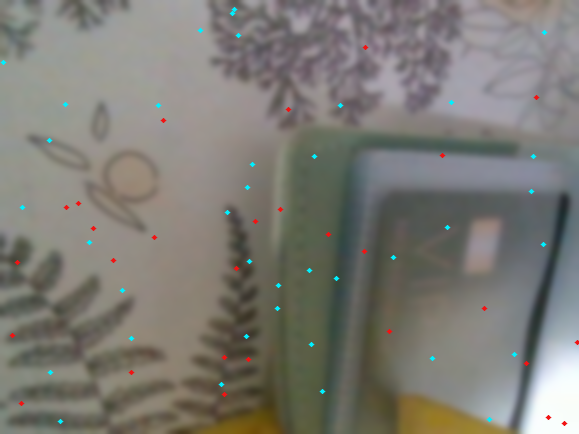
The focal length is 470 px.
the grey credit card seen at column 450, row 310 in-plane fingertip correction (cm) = 2.2 to the right, then 2.0 up
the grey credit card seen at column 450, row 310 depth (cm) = 9.4
